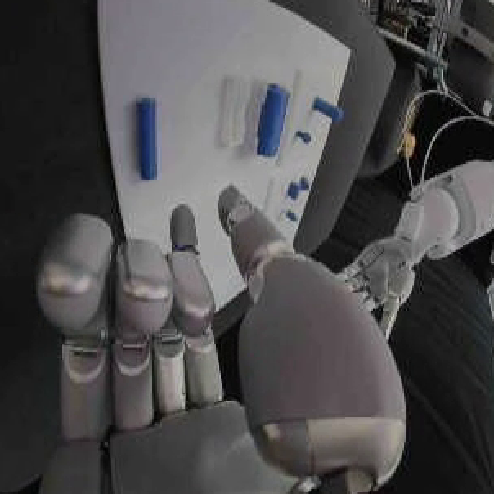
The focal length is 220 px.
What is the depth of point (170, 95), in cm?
14.6
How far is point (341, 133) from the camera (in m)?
0.40
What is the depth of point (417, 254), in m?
0.27
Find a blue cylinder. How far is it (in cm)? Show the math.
Position in the image: (275, 107)
Opposite edges: (265, 156), (277, 87)
Apparent size = sqrt((277 - 265)**2 + (156 - 87)**2) = 70 px
True size ~ 6.0 cm
Depth = focal length * true size / apparent size = 220 * 6.0 / 70 = 18.9 cm
